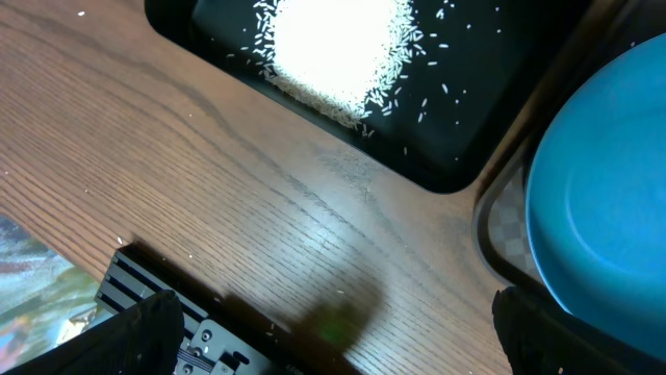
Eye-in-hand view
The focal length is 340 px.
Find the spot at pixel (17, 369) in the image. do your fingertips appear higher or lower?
higher
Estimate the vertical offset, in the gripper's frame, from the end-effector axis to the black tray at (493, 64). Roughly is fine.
0.05m up
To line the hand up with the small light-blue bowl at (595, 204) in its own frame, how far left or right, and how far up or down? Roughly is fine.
0.19m to the right / 0.04m down
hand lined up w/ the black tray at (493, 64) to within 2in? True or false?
false
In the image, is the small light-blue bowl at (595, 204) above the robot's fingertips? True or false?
true
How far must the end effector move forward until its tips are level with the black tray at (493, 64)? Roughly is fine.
around 0.19m
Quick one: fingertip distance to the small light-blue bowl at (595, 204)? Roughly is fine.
around 0.24m
